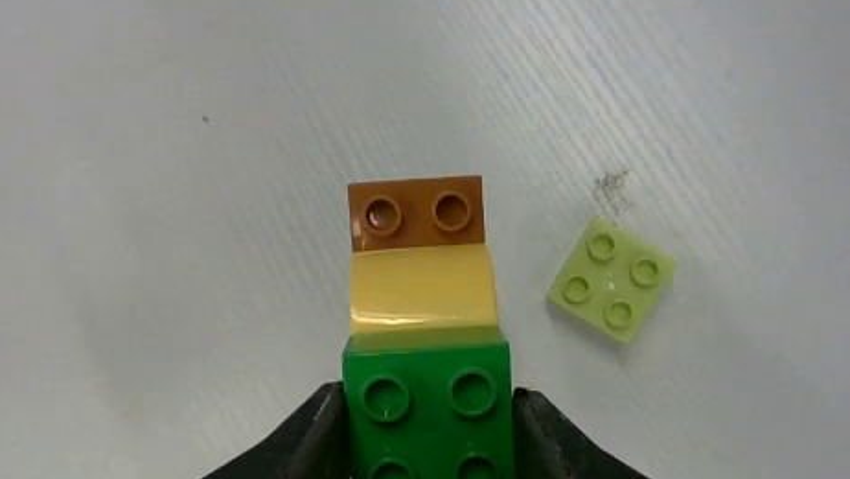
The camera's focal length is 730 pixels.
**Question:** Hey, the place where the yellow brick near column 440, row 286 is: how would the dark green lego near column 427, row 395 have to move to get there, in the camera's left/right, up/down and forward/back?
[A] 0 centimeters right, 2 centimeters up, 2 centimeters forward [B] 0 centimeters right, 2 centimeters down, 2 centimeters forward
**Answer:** A

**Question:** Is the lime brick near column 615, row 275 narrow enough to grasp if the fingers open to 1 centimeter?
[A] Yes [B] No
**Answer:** B

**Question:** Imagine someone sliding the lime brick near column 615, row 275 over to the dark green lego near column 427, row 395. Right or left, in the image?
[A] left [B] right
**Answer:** A

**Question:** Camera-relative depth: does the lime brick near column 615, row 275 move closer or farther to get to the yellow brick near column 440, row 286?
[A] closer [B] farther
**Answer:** A

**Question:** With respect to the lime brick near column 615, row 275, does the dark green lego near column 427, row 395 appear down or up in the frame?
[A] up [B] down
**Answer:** B

